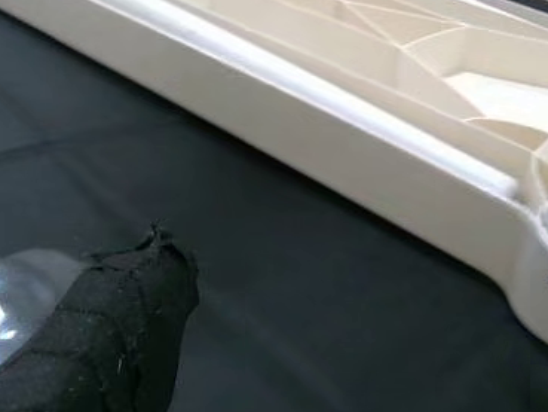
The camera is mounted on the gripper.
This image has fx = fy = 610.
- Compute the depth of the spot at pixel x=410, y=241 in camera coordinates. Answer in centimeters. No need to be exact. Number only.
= 23
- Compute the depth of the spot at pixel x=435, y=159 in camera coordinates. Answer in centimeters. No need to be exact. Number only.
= 22
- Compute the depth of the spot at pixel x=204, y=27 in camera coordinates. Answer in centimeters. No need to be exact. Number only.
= 29
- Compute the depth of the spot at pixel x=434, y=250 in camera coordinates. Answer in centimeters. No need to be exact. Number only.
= 23
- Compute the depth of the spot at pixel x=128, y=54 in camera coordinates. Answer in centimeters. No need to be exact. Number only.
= 31
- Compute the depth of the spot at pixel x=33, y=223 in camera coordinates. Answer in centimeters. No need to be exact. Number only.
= 22
